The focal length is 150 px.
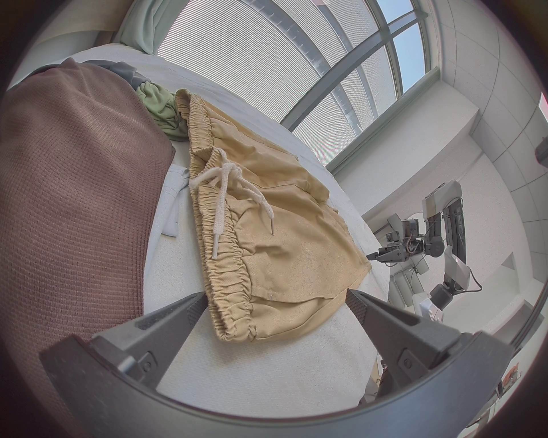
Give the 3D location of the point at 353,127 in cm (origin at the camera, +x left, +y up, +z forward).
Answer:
(-106.4, 122.1, 162.7)

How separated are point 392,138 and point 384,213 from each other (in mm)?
1223

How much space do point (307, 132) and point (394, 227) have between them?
1.902 m

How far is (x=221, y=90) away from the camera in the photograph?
0.632m

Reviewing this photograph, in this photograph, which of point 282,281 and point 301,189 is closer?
point 282,281

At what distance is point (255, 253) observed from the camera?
0.438 ft

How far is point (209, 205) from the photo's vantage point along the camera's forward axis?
0.122 meters

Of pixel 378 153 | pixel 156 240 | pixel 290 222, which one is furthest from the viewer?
pixel 378 153

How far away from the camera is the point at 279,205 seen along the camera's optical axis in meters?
0.231

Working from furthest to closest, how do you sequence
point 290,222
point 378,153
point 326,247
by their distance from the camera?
point 378,153 → point 326,247 → point 290,222

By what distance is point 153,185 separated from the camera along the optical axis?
0.326ft

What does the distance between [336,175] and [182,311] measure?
237.3cm

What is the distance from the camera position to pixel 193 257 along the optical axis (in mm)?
113

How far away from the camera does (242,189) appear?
0.519 feet

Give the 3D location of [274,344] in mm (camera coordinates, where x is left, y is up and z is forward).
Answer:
(-1, -110, 106)

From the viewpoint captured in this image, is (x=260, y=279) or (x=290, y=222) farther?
(x=290, y=222)

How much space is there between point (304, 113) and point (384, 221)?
215.3 cm

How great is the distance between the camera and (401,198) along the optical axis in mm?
1999

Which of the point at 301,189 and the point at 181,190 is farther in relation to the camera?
the point at 301,189

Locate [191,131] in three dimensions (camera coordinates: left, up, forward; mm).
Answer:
(100, 107, 150)

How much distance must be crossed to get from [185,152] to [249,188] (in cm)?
11.0

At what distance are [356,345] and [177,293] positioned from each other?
0.259 meters

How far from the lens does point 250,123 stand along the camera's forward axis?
0.491 meters
